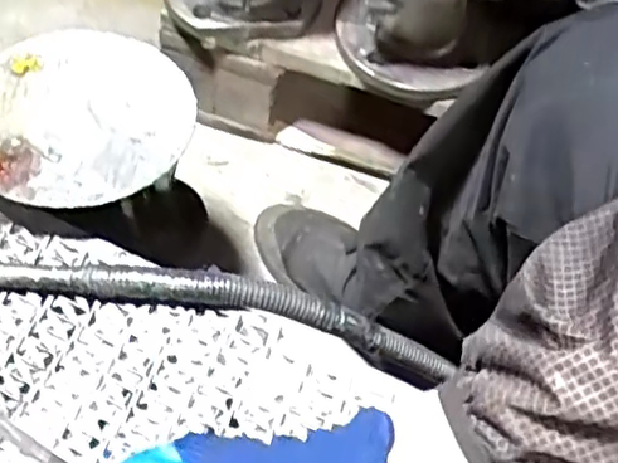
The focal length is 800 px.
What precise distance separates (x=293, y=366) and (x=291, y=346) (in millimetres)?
14

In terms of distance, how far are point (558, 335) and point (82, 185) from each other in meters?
0.350

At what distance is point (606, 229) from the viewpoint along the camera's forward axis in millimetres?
317

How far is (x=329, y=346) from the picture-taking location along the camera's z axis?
53.5cm

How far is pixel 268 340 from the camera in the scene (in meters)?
0.528

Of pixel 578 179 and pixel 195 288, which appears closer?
pixel 578 179

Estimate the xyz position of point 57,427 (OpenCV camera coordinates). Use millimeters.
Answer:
(-154, 119, 484)

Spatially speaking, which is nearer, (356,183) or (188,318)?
(188,318)

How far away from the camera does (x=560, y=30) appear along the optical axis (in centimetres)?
36.5

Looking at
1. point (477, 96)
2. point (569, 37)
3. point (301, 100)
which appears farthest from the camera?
point (301, 100)

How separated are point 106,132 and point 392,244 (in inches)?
8.36

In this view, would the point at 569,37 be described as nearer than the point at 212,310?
Yes

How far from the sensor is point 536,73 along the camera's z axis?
363 mm

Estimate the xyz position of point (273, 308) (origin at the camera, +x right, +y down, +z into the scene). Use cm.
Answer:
(-2.4, 5.2, 53.8)

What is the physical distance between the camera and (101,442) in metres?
0.484

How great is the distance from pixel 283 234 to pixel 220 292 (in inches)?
9.73

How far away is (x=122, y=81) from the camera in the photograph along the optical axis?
57.9cm

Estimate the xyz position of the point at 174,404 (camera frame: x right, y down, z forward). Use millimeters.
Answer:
(-85, 109, 499)

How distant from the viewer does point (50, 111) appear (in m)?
0.563

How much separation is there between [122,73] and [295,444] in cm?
34.8

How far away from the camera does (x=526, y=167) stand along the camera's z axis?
0.361 meters

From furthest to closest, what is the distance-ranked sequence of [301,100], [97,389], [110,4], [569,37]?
[110,4] → [301,100] → [97,389] → [569,37]

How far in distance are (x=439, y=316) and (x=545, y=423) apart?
291mm
